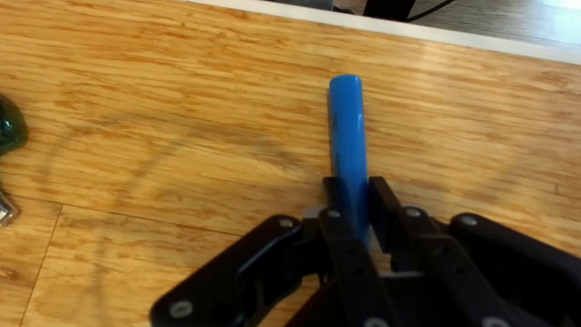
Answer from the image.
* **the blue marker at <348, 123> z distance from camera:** 17.1 cm
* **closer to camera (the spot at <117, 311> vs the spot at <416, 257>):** the spot at <416, 257>
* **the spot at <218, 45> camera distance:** 20.1 cm
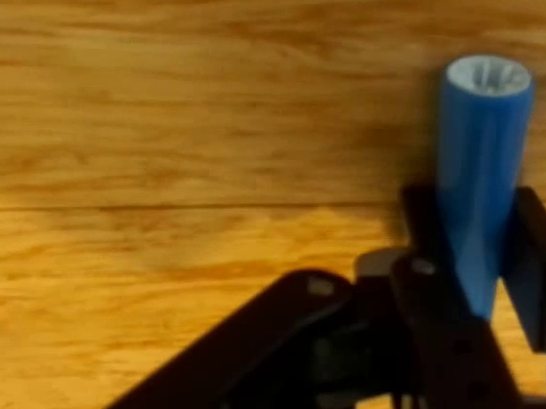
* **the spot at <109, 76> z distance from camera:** 14.3 cm
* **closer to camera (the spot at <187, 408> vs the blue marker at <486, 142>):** the spot at <187, 408>
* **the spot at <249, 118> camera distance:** 15.0 cm
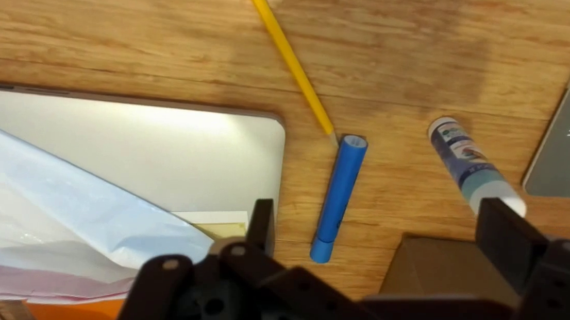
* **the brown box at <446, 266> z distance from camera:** 29.0 cm
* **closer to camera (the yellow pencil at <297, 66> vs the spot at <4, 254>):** the yellow pencil at <297, 66>
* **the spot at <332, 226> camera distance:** 29.5 cm
